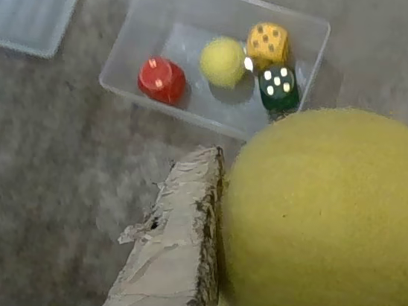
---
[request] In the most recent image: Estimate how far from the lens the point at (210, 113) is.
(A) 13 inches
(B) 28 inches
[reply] (B) 28 inches
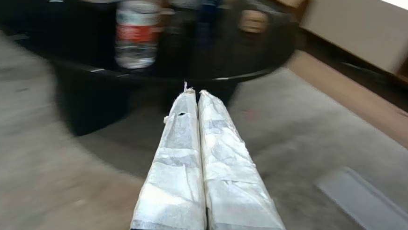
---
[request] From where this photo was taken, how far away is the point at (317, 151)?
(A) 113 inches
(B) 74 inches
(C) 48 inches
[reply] (C) 48 inches
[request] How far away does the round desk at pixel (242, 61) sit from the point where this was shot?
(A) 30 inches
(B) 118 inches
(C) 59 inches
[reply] (A) 30 inches
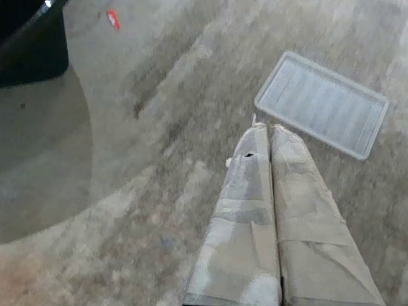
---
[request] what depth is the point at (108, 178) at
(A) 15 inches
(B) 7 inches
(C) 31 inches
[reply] (C) 31 inches
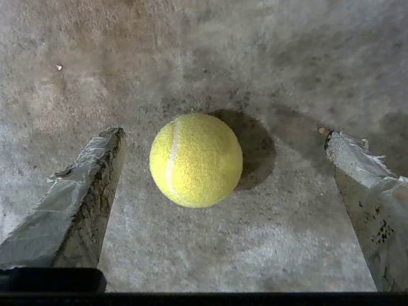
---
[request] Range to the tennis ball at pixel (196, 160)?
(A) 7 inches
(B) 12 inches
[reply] (A) 7 inches
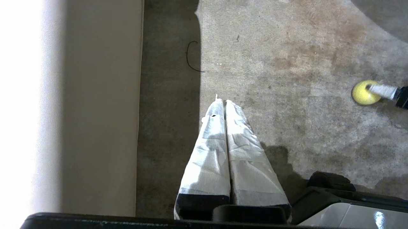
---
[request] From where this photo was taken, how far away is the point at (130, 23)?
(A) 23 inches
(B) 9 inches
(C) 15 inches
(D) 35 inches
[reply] (C) 15 inches
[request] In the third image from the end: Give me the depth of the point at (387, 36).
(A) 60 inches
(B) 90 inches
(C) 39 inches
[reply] (C) 39 inches
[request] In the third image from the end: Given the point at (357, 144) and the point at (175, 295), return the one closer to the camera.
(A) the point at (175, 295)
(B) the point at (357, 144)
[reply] (A) the point at (175, 295)
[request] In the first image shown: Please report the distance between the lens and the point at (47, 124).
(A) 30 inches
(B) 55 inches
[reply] (A) 30 inches
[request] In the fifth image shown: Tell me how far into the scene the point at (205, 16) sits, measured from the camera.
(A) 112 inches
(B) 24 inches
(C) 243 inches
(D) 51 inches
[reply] (B) 24 inches
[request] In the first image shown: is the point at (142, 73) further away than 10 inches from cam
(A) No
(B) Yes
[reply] (B) Yes
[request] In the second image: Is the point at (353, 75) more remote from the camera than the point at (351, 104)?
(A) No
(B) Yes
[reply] (B) Yes
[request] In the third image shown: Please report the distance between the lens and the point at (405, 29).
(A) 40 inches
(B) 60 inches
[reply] (A) 40 inches
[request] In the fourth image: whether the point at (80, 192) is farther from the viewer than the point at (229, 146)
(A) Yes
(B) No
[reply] (B) No
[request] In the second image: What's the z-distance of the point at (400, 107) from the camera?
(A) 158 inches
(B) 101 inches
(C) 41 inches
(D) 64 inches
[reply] (D) 64 inches
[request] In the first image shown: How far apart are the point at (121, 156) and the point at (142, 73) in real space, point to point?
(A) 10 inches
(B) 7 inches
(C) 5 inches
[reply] (C) 5 inches
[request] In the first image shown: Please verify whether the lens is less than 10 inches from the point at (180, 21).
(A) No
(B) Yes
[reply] (A) No
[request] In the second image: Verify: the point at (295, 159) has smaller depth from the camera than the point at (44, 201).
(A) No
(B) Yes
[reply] (A) No
